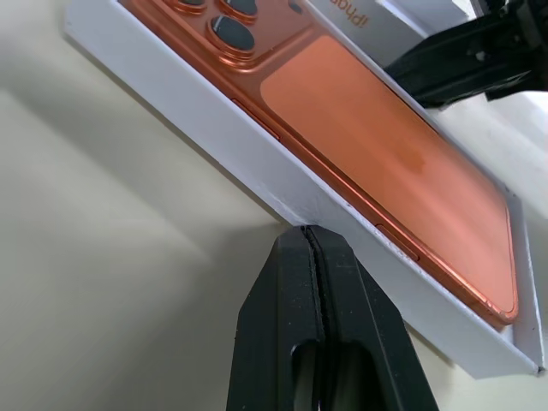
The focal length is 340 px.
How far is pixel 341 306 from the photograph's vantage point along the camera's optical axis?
2.38 inches

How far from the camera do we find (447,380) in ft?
0.36

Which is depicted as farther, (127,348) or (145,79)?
(145,79)

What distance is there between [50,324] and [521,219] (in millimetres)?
180

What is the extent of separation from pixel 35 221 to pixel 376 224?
86mm

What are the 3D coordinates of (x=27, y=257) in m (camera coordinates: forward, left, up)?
(0.074, 0.054, -0.011)

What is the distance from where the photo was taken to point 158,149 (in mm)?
99

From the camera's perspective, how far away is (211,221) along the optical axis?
0.10 m

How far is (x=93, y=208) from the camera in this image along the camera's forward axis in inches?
3.31

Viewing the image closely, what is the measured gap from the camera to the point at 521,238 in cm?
14.1

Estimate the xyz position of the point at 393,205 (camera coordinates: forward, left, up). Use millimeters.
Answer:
(98, -35, 0)

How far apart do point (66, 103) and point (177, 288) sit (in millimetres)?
61

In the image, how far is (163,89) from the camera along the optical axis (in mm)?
94

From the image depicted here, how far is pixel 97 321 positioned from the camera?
2.91 inches

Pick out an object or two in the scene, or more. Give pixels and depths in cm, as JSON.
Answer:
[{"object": "white box", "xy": [256, 163], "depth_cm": 9.4}]

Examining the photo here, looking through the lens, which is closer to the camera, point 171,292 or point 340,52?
point 171,292

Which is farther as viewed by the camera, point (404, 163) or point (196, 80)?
point (404, 163)

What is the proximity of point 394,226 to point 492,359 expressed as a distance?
0.167ft
